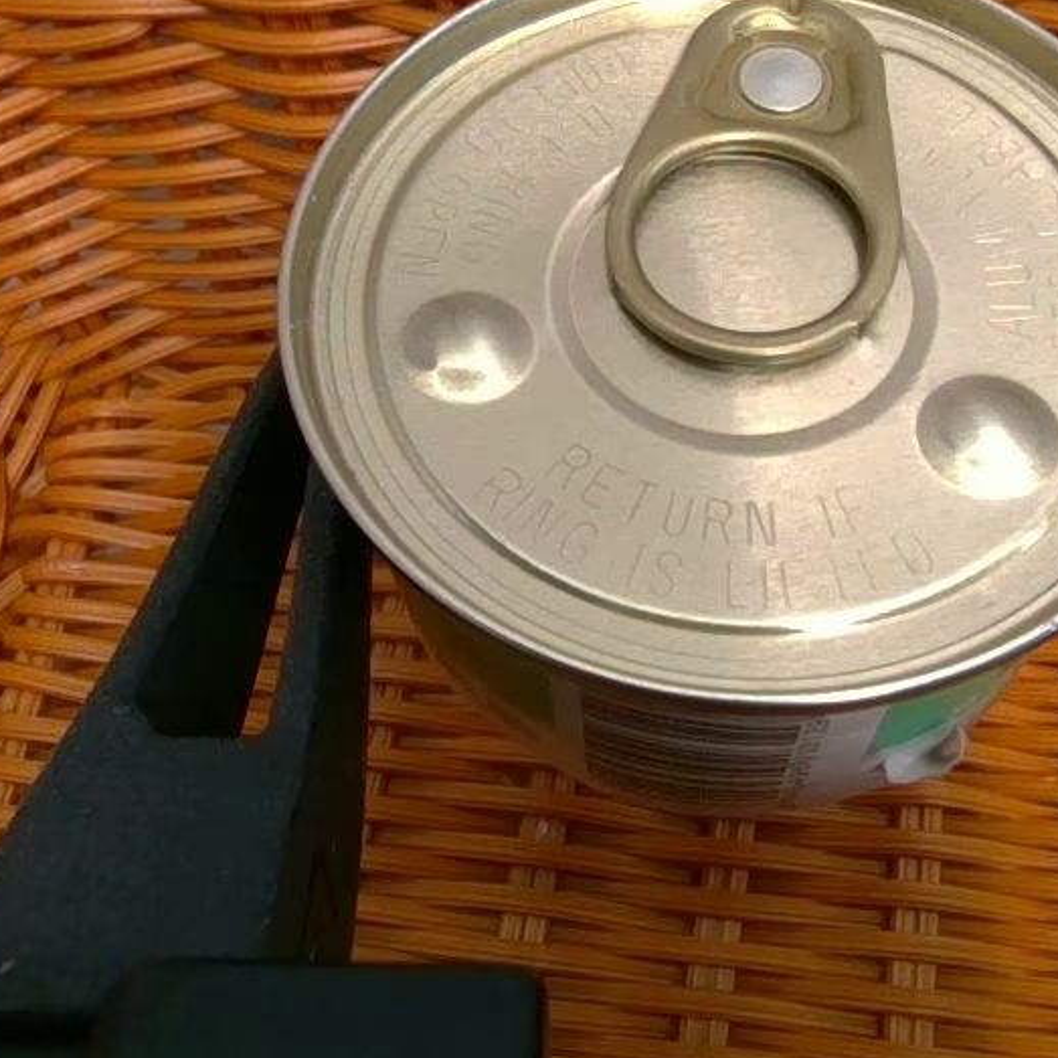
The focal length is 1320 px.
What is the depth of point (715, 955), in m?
0.161
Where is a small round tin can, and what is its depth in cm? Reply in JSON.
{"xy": [751, 284], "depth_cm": 9.5}
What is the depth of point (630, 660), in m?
0.084
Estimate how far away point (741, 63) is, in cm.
10.4
